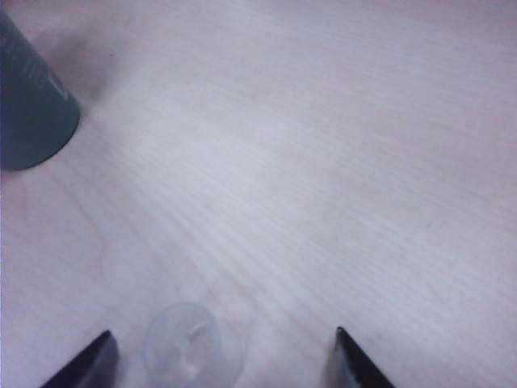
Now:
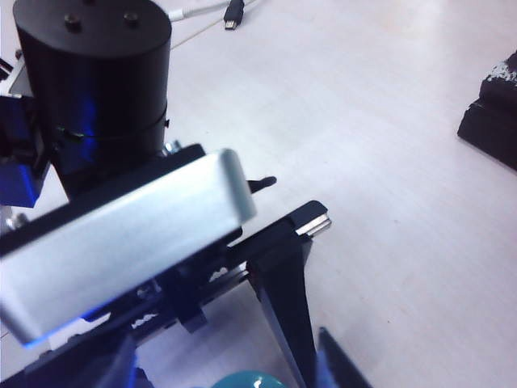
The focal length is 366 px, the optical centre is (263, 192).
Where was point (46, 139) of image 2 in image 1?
moved
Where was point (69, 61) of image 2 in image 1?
moved
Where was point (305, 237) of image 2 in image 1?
moved
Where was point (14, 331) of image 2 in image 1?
moved
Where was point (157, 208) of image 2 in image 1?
moved
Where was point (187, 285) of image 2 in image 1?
moved
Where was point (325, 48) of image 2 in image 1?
out of view
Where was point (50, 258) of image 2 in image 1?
out of view
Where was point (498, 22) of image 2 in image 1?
out of view
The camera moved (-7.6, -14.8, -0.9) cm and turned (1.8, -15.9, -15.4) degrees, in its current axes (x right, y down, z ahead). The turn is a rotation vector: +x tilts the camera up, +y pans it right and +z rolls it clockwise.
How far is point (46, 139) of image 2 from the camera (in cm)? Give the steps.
Same point in image 1: it moved, so can't triangulate
Depth ~ 17.3 cm
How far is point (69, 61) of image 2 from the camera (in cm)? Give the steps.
Same point in image 1: it moved, so can't triangulate
Depth ~ 12.8 cm
